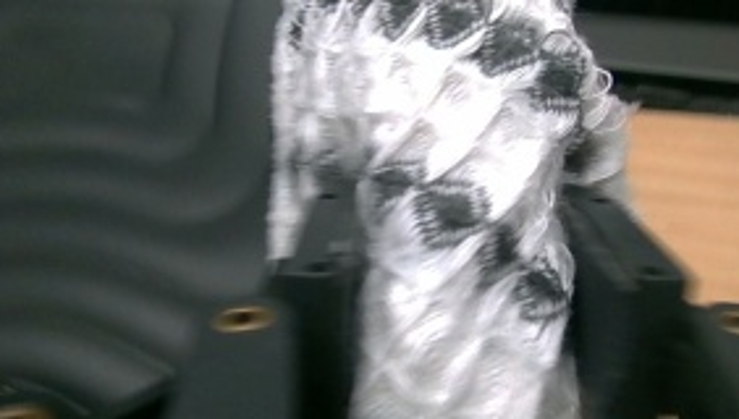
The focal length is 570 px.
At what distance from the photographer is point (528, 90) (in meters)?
0.092

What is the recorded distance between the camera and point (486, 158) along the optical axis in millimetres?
88

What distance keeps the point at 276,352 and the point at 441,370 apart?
0.025 m

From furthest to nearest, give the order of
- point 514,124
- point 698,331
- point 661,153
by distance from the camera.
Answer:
point 661,153, point 514,124, point 698,331

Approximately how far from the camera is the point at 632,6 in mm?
1504

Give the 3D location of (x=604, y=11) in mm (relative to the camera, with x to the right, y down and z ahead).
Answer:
(656, -552, 1541)

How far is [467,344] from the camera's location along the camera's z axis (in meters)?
0.080

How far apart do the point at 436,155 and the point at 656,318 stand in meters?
0.039

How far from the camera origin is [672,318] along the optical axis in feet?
0.237

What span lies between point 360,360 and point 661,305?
1.65 inches

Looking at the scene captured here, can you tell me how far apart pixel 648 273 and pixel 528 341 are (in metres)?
0.019

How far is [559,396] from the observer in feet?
0.272

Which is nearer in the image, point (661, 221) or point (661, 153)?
point (661, 221)

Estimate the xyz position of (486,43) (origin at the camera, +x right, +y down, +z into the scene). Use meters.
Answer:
(0.019, -0.027, 0.093)

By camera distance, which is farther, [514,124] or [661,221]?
[661,221]

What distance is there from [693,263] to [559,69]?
0.939ft

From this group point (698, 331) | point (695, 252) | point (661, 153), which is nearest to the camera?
point (698, 331)

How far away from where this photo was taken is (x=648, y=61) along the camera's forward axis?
1.532 m

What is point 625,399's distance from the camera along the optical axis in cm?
7.6

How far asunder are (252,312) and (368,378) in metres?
0.019

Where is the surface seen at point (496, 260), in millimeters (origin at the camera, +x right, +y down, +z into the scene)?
(19, 8, 83)

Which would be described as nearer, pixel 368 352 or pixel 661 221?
pixel 368 352

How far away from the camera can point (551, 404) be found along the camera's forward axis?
8.2cm
